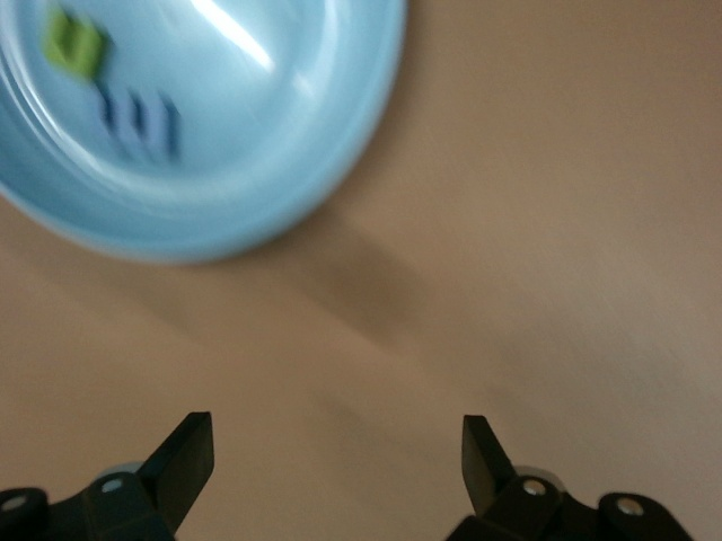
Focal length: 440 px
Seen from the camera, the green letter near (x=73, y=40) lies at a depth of 184 mm.
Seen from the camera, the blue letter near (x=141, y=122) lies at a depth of 192 mm.
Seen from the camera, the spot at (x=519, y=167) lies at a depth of 190 mm.
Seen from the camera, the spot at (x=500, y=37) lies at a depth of 180 mm.
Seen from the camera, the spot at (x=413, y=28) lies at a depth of 181 mm.
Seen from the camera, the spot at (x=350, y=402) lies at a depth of 221 mm.
